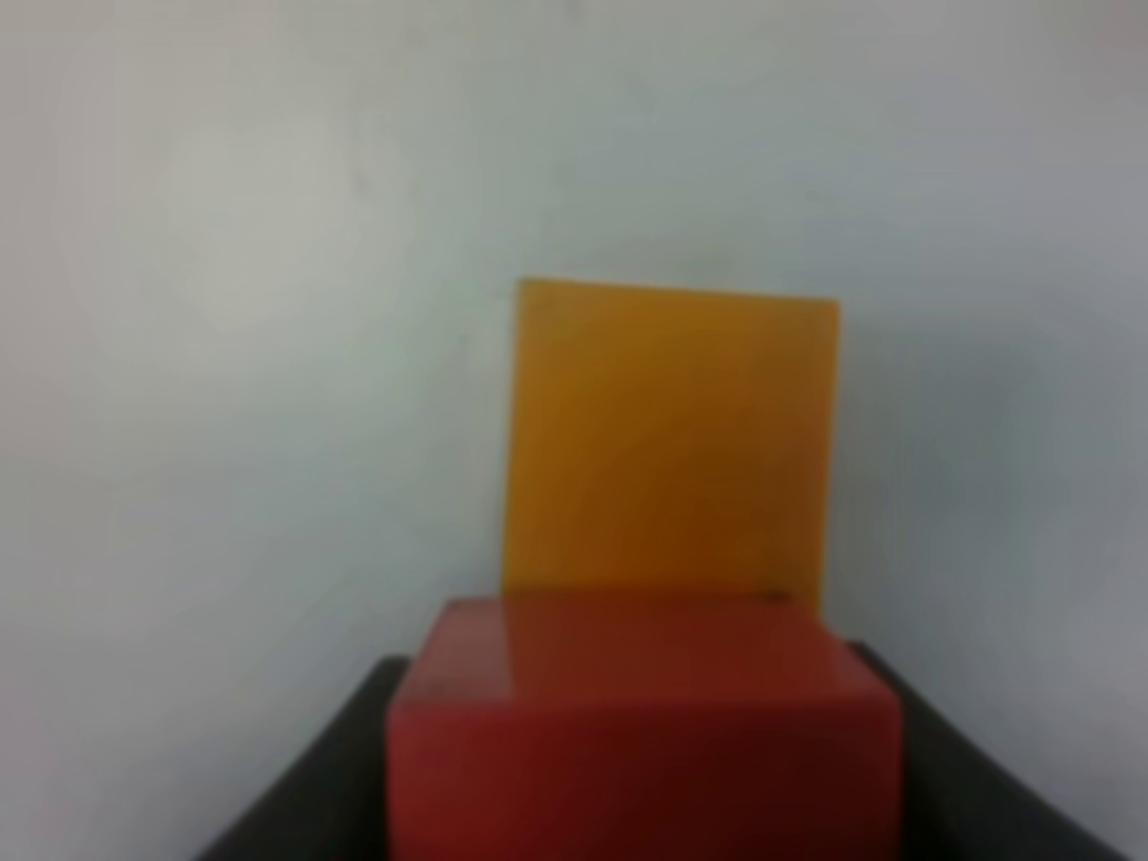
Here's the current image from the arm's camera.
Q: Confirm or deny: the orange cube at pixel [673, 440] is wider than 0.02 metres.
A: Yes
